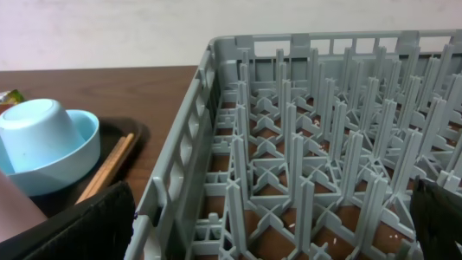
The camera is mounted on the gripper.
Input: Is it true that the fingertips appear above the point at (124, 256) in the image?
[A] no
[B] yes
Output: B
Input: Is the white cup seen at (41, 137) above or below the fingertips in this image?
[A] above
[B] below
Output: A
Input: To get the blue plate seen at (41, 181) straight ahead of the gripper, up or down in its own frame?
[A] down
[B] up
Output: A
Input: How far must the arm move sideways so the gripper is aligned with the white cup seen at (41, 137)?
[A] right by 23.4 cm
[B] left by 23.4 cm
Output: B
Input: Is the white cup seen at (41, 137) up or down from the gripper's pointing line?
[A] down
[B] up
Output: A
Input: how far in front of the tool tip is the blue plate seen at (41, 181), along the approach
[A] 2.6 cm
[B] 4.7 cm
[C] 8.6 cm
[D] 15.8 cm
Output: D
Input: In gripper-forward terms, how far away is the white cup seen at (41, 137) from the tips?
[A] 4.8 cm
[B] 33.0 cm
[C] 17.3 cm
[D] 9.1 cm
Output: C
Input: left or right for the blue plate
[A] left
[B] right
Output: A
